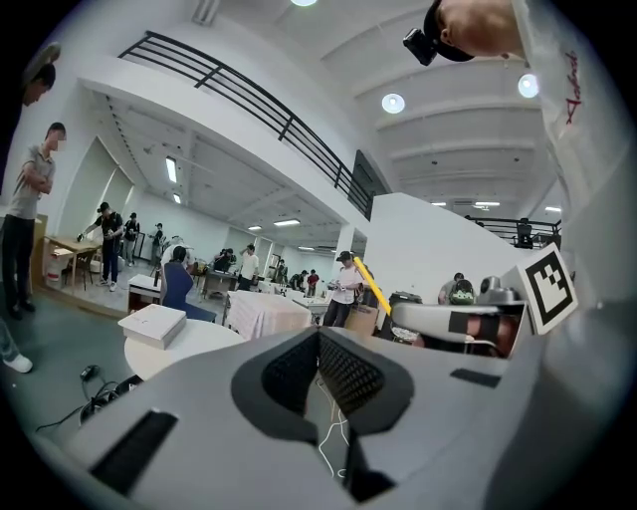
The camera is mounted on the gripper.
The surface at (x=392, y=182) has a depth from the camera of 5.30 m.
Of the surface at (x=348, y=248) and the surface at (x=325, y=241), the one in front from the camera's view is the surface at (x=348, y=248).
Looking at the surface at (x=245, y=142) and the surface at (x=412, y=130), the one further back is the surface at (x=412, y=130).
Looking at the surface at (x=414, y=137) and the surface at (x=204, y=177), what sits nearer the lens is the surface at (x=204, y=177).
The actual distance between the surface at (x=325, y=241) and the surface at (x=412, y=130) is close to 4.93 m.
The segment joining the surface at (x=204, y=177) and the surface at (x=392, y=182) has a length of 6.28 m.
